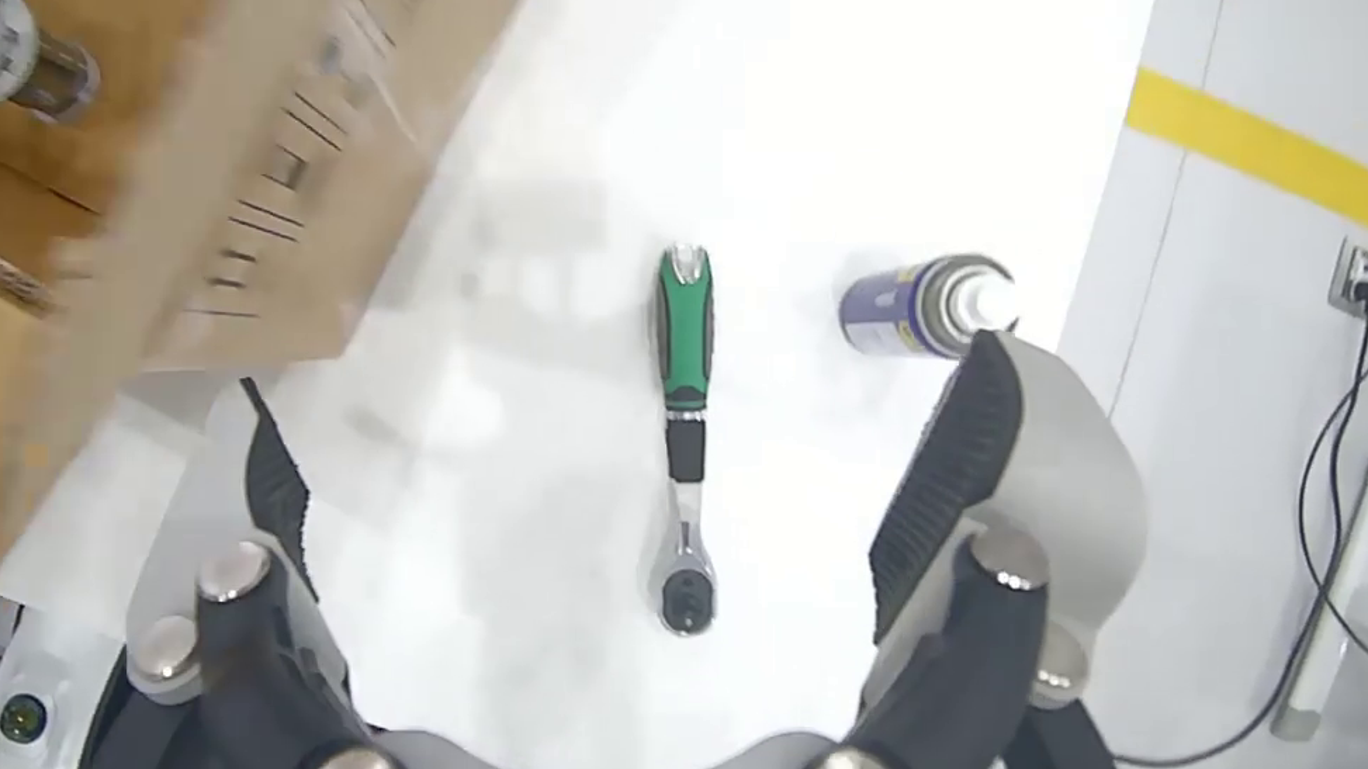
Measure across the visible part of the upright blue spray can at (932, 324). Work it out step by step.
Real size ≈ 4.1 cm
Edge pixels: (917, 265), (941, 359)
Size in pixels = √((941 − 917)² + (359 − 265)²) = 97 px
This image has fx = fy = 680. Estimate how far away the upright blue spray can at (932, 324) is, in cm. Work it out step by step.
Distance from the camera = focal length × real size ÷ size in pixels = 680 × 4.1 ÷ 97 = 28.7 cm
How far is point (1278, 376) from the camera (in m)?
1.01
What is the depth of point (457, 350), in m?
0.36
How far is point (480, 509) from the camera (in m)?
0.36
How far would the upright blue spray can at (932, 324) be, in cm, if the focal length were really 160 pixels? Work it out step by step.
Distance from the camera = focal length × real size ÷ size in pixels = 160 × 4.1 ÷ 97 = 6.8 cm
